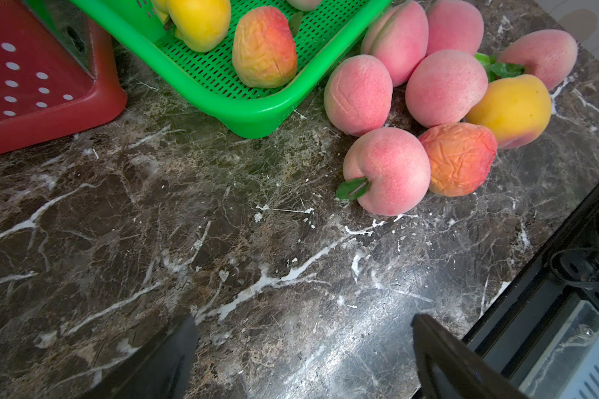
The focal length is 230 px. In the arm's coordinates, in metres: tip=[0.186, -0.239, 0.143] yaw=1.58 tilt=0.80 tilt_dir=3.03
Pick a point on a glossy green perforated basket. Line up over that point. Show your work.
Glossy green perforated basket: pixel (252, 110)
Where the gripper would land: (286, 296)
Error right in the image ≈ -0.032 m
Error up in the image ≈ 0.125 m
Image right, in the arm's axes = (cos(yaw), sin(yaw)) = (cos(1.58), sin(1.58)) = (-0.009, 1.000)
Image up, in the arm's axes = (-sin(yaw), cos(yaw)) = (-1.000, -0.009)
Move = error right × image right + error up × image up = -0.032 × (-0.009, 1.000) + 0.125 × (-1.000, -0.009) = (-0.125, -0.033) m
Goal = tip + move = (0.186, -0.239) + (-0.125, -0.033) = (0.061, -0.272) m
Distance to move = √((-0.125)² + (-0.033)²) = 0.129 m
Lined up before the move (within 0.02 m)? 0.129 ≥ 0.02, so no
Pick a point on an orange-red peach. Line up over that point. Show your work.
Orange-red peach: pixel (460, 145)
Where the gripper would land: (286, 296)
Error right in the image ≈ 0.164 m
Error up in the image ≈ 0.129 m
Image right, in the arm's axes = (cos(yaw), sin(yaw)) = (cos(1.58), sin(1.58)) = (-0.009, 1.000)
Image up, in the arm's axes = (-sin(yaw), cos(yaw)) = (-1.000, -0.009)
Move = error right × image right + error up × image up = 0.164 × (-0.009, 1.000) + 0.129 × (-1.000, -0.009) = (-0.130, 0.163) m
Goal = tip + move = (0.186, -0.239) + (-0.130, 0.163) = (0.056, -0.076) m
Distance to move = √((-0.130)² + 0.163²) = 0.208 m
Lined up before the move (within 0.02 m)? 0.208 ≥ 0.02, so no
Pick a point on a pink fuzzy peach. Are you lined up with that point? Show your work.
Pink fuzzy peach: pixel (359, 84)
Where the gripper would land: (286, 296)
Error right in the image ≈ 0.066 m
Error up in the image ≈ 0.186 m
Image right, in the arm's axes = (cos(yaw), sin(yaw)) = (cos(1.58), sin(1.58)) = (-0.009, 1.000)
Image up, in the arm's axes = (-sin(yaw), cos(yaw)) = (-1.000, -0.009)
Move = error right × image right + error up × image up = 0.066 × (-0.009, 1.000) + 0.186 × (-1.000, -0.009) = (-0.187, 0.064) m
Goal = tip + move = (0.186, -0.239) + (-0.187, 0.064) = (-0.001, -0.175) m
Distance to move = √((-0.187)² + 0.064²) = 0.198 m
Lined up (within 0.02 m)? 0.198 ≥ 0.02, so no
